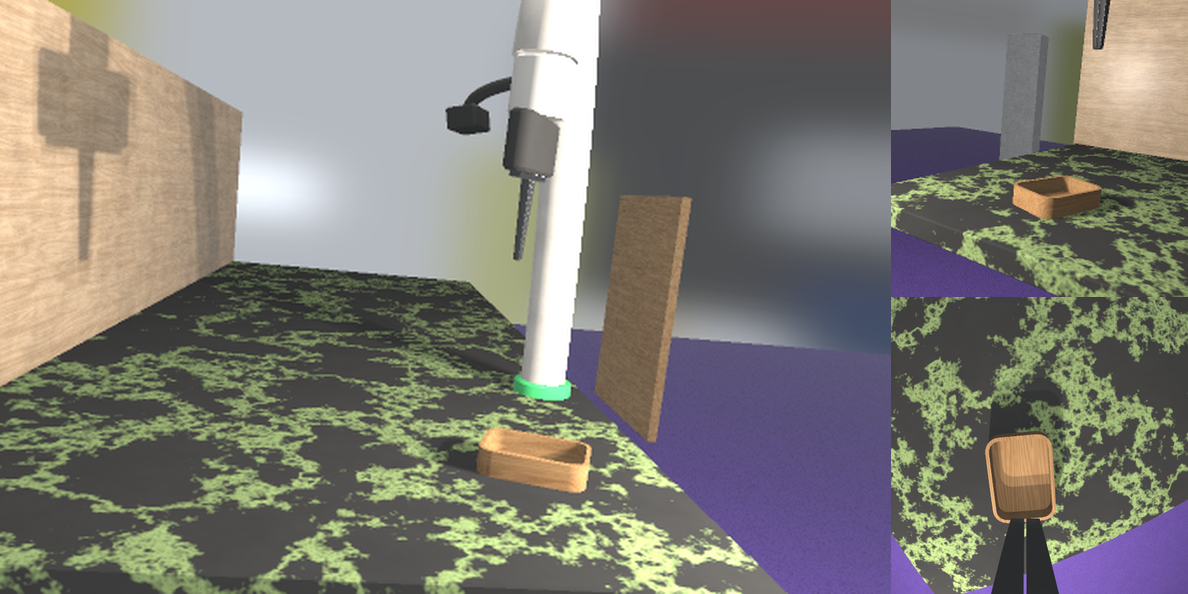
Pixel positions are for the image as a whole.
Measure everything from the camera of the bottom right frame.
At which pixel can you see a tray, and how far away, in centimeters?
(1021,476), 37.4 centimeters

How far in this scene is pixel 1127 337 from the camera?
1.136ft

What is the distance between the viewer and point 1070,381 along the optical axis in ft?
1.165

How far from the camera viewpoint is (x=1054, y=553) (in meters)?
0.406

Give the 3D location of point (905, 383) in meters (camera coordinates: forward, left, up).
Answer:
(0.341, 0.186, 0.088)

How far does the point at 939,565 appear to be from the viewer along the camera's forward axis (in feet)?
1.317

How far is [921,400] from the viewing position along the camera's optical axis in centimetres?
34.8

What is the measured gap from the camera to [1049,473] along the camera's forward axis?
37.3cm

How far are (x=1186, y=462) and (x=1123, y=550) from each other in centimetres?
85.4

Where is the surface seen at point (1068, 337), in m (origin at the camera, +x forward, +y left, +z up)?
(0.343, -0.041, 0.145)

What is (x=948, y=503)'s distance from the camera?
380 millimetres

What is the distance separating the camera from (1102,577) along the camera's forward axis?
44.52 inches
